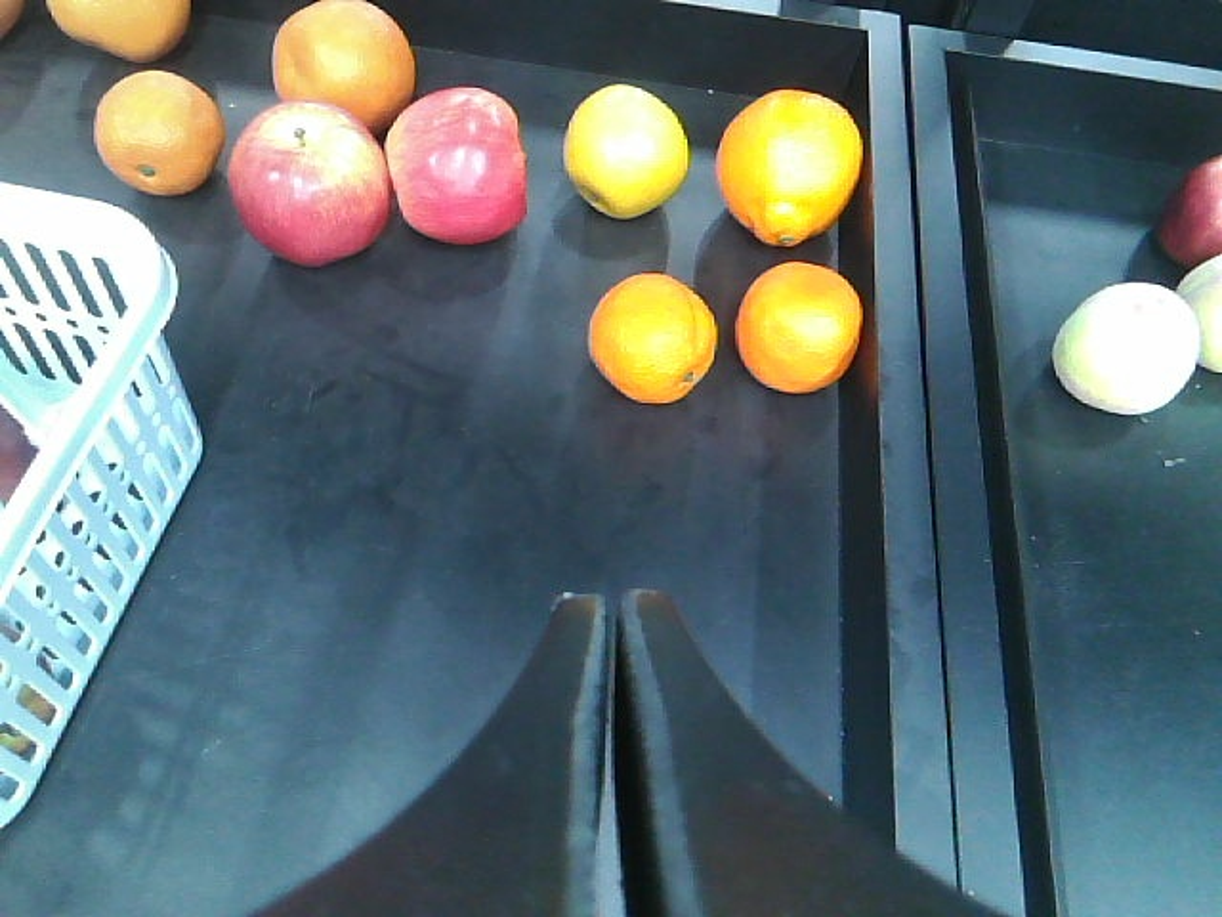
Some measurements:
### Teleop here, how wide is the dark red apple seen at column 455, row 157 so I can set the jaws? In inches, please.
3.3in

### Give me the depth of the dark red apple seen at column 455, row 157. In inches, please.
22.2in

